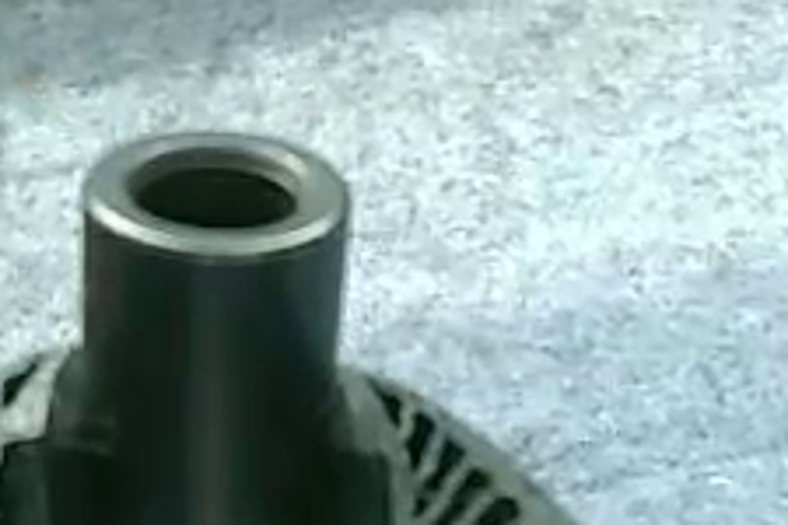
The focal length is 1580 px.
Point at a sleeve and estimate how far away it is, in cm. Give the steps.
Location: (211, 306)
Edges: (54, 399), (344, 399)
Size in pixels = 344 - 54 = 290 px
True size ≈ 2.2 cm
Distance = focal length * true size / size in pixels = 1580 * 2.2 / 290 = 12.0 cm
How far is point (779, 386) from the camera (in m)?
0.251
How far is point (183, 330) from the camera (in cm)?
11.1
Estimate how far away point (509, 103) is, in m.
0.300
